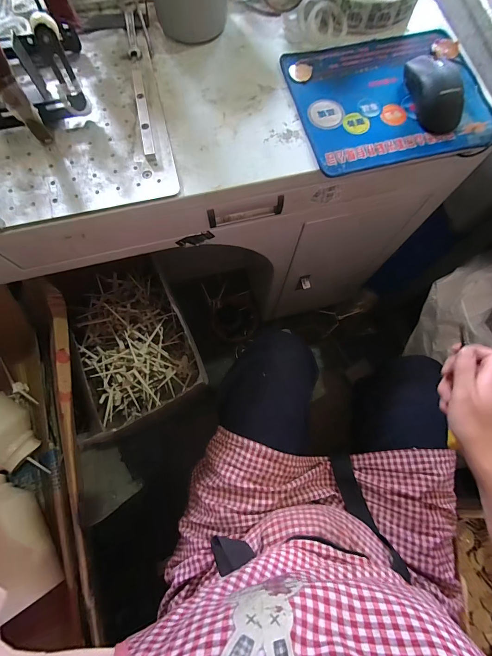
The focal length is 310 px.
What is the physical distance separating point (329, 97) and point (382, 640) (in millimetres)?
571

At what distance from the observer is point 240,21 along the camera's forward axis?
46.2 cm

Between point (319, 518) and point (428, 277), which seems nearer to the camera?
point (319, 518)

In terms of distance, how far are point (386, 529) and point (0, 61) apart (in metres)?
0.719

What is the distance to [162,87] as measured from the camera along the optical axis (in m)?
0.420

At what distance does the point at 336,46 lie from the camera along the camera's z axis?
17.79 inches

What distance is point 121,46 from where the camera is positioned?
433 mm

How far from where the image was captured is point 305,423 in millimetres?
494

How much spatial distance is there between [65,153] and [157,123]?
0.121m

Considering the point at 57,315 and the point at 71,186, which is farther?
the point at 57,315

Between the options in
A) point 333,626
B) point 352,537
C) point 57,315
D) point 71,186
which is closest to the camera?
point 333,626

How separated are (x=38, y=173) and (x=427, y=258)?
90.5 cm

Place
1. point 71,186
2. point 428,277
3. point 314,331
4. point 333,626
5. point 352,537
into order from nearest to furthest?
point 333,626 → point 71,186 → point 352,537 → point 428,277 → point 314,331

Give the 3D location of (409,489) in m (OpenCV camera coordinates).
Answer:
(0.239, 0.237, 0.449)

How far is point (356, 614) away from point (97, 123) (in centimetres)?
57.7

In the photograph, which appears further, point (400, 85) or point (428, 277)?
point (428, 277)

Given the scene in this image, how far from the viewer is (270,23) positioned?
459 millimetres

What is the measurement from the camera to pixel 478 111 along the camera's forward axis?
0.415 m

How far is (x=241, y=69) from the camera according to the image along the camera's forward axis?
43.4 centimetres

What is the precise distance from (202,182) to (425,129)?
0.996 feet

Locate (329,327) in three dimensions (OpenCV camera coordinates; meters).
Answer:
(0.295, -0.001, 1.084)

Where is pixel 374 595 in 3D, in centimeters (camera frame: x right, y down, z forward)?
(10.0, 21.0, 24.1)

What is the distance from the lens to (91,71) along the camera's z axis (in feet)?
1.379
